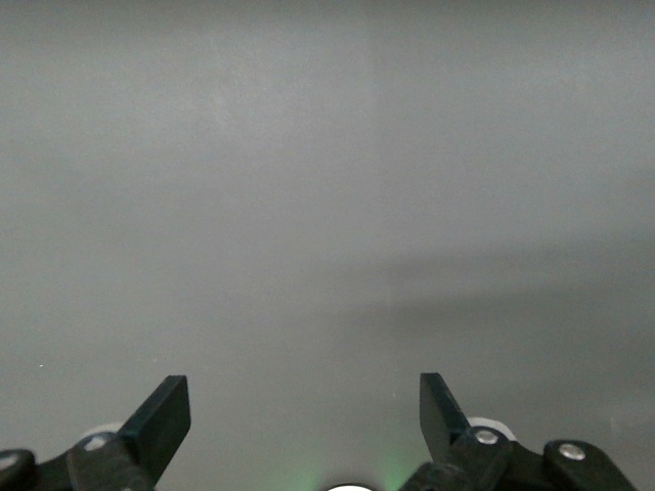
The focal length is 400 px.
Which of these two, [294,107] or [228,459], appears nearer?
[294,107]

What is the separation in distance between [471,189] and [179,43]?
1.495ft

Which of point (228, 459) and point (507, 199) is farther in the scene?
point (228, 459)

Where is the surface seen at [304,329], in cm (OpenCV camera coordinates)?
(-4.1, 12.6, 62.4)

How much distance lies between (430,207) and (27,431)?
76.1cm

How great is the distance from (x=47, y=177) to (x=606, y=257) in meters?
0.841

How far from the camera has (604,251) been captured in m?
0.593

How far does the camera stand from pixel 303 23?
53.0cm

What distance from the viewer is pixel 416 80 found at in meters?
0.544

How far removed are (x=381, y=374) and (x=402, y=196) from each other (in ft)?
0.941

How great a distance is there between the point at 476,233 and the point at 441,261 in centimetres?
6.5

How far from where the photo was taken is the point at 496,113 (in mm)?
552

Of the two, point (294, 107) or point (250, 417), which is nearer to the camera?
point (294, 107)

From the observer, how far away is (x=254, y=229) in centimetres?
59.0

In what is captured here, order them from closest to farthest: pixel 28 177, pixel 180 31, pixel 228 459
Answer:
pixel 180 31, pixel 28 177, pixel 228 459

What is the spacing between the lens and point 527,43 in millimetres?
532

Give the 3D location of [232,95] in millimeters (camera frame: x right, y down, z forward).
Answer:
(-136, -215, 550)

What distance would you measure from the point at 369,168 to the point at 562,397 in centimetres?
49.0

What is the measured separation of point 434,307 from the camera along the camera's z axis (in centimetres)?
61.4

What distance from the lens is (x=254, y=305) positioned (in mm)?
616

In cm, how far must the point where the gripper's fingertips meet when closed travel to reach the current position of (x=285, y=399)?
52.4

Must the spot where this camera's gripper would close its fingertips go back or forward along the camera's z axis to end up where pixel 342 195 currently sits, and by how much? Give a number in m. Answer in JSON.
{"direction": "forward", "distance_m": 0.414}

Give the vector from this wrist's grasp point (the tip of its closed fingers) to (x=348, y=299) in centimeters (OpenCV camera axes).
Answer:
(3.8, 1.4, 44.8)

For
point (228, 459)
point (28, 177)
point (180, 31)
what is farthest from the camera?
point (228, 459)

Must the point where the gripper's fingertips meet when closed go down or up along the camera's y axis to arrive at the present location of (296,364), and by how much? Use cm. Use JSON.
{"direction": "down", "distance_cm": 12.2}

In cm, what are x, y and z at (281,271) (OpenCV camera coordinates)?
(-7.4, 3.3, 60.4)

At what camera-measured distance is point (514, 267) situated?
0.599 metres
